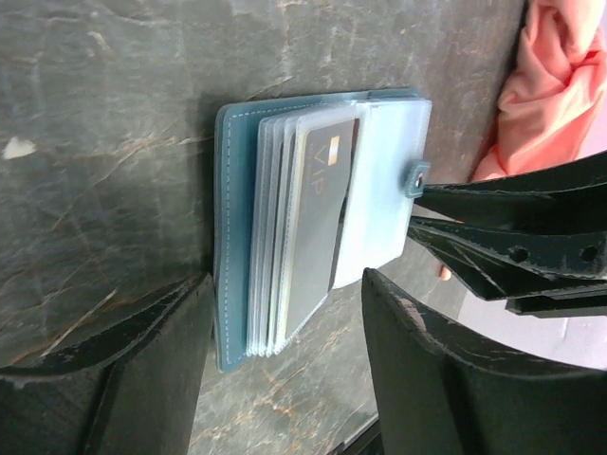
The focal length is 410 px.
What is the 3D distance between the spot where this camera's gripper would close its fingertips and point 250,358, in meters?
0.064

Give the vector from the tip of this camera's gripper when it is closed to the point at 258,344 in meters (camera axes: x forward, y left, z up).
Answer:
(0.019, 0.011, -0.029)

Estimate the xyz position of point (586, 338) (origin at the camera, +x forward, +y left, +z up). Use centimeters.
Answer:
(57.8, -39.3, -15.5)

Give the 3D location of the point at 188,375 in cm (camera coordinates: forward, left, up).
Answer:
(11.6, 3.3, -4.2)

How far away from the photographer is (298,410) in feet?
0.852

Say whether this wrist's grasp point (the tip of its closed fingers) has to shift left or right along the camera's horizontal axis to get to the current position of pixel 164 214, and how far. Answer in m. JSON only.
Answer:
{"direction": "left", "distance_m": 0.036}

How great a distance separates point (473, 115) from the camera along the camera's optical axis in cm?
35.7

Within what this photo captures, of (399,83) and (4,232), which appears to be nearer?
(4,232)

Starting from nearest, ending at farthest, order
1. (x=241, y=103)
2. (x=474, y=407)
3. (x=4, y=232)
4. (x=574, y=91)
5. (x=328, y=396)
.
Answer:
(x=474, y=407), (x=4, y=232), (x=241, y=103), (x=328, y=396), (x=574, y=91)

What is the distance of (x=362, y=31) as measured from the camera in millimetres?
181

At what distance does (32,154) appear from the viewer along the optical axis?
9.0 centimetres

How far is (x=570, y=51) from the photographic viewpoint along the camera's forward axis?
36.2cm

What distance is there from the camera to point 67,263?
0.105 metres

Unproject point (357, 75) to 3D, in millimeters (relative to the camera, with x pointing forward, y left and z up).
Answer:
(188, -24, 70)

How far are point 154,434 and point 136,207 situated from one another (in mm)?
61

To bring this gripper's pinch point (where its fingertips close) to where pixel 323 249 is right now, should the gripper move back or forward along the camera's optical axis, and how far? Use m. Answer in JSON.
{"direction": "forward", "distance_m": 0.032}

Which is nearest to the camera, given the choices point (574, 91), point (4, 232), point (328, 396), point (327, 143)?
point (4, 232)

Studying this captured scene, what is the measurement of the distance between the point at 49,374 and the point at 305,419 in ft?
0.800

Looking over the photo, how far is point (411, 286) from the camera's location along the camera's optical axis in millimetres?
375

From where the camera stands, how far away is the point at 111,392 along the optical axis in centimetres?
6.6

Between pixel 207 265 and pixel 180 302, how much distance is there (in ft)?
0.127

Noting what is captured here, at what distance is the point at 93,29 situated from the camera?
0.092 m

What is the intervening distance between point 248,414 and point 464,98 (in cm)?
27.1

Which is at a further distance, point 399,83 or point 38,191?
point 399,83

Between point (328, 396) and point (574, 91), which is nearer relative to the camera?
point (328, 396)

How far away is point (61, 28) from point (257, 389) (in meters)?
0.177

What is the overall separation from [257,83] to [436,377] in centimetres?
10.8
